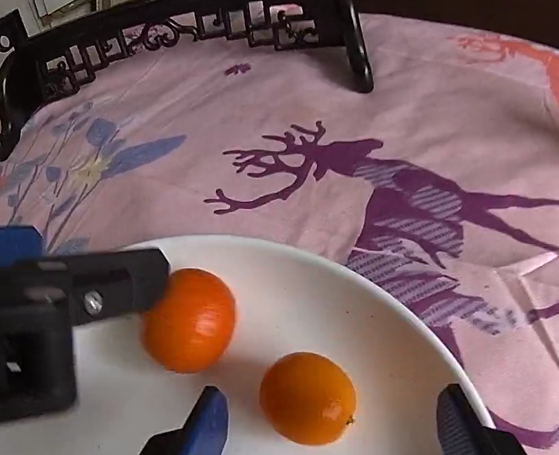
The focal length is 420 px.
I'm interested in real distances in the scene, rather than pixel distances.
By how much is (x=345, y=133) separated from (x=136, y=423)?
23.0 centimetres

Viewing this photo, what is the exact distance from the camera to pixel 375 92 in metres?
0.339

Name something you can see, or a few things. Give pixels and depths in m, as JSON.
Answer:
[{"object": "larger orange", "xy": [191, 319], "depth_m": 0.159}, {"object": "carved dark stand", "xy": [175, 35], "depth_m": 0.384}, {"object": "smaller orange", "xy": [309, 398], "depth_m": 0.139}]

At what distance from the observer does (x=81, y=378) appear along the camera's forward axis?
0.612 feet

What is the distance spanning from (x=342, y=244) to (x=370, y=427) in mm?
102

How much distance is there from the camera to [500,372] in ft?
0.535

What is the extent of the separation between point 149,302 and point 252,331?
0.073m

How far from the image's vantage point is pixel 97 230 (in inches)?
10.49

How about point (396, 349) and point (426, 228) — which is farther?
point (426, 228)

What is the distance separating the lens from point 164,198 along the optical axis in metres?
0.271

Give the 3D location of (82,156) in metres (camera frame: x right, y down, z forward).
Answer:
(-0.169, -0.065, 0.333)

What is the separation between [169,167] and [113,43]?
0.679 feet

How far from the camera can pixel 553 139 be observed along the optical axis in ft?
0.901

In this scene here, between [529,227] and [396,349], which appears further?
[529,227]

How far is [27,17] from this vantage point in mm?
1073

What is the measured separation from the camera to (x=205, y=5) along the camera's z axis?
0.360 metres

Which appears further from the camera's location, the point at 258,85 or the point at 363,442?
the point at 258,85

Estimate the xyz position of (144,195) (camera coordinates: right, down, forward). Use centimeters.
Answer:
(-9.1, -2.3, 27.8)
